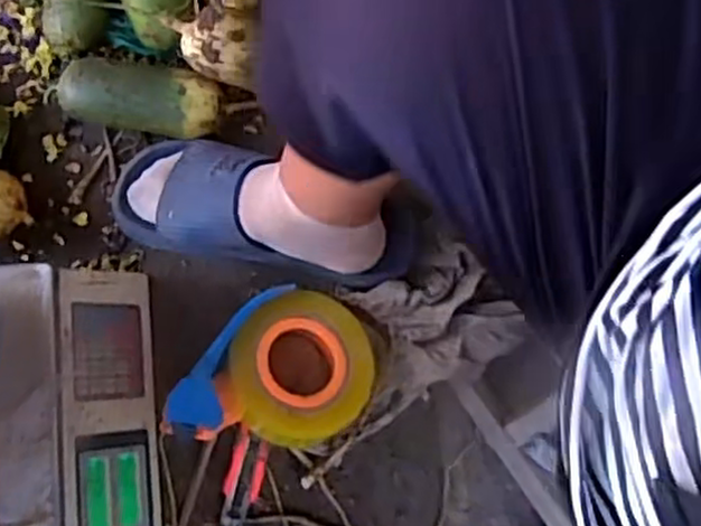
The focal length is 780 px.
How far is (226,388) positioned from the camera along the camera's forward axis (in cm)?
66.7

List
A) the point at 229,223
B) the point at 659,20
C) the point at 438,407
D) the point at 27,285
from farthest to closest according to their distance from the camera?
the point at 438,407, the point at 229,223, the point at 27,285, the point at 659,20

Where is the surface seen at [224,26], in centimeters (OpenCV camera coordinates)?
(-10.9, -20.6, 65.7)

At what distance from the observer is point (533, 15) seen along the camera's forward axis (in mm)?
356

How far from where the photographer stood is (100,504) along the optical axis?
0.62 m

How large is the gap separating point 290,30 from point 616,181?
163 millimetres

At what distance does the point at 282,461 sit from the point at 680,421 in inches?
16.29

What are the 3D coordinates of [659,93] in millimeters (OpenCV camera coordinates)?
(132, -76, 368)

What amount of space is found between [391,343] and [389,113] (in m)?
0.37

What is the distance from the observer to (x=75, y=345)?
61.6cm

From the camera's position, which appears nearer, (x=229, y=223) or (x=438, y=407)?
(x=229, y=223)

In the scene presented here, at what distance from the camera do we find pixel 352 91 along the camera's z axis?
0.37 m

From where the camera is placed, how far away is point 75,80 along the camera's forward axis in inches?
26.18

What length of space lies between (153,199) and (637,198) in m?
0.43

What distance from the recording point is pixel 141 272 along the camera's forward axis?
0.70 m

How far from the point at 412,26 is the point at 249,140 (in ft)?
1.33

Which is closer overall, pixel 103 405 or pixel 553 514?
pixel 103 405

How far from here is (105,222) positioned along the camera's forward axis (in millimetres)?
707

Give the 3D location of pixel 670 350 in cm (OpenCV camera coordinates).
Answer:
(12.4, 3.3, 34.7)

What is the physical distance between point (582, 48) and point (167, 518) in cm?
51.8

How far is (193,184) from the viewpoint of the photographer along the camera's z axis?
0.68m

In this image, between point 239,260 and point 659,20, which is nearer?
point 659,20

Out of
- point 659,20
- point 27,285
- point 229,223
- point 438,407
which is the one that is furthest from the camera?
point 438,407
